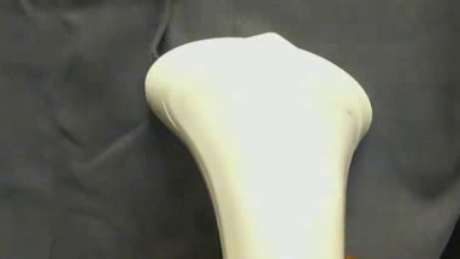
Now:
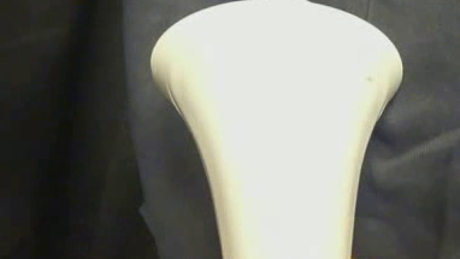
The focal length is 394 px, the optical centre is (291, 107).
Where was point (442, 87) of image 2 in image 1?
[114, 98]
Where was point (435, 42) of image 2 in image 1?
[105, 59]
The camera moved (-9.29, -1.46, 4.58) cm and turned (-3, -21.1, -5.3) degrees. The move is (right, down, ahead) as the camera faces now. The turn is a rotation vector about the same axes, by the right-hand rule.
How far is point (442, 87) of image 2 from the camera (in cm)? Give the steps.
Same point in image 1: (114, 98)
Lens distortion: too large to triangulate
Depth ≈ 19.3 cm
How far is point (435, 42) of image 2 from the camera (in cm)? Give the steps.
Same point in image 1: (105, 59)
Lens distortion: too large to triangulate
Depth ≈ 18.9 cm
